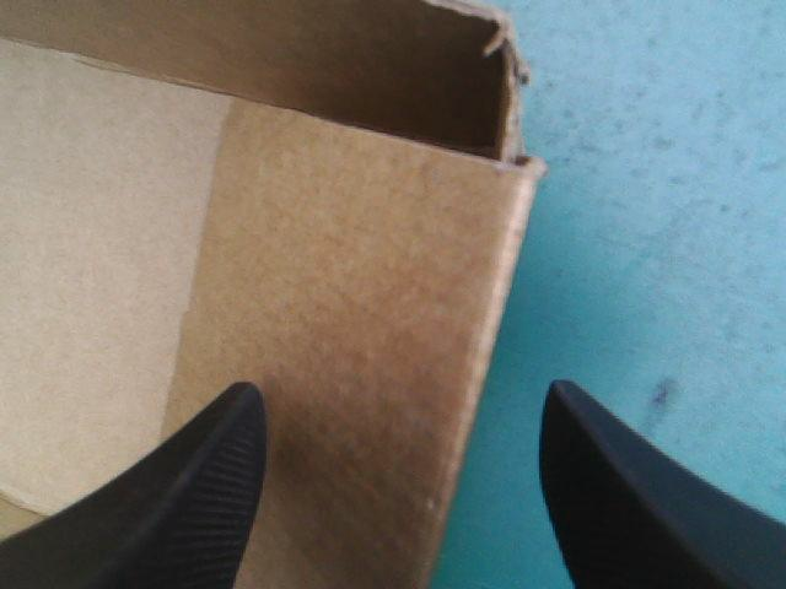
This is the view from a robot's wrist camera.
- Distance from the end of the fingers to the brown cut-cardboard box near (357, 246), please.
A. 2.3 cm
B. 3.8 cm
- B
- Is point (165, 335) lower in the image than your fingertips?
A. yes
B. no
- B
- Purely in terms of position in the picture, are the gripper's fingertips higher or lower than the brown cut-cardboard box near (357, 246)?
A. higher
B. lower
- B
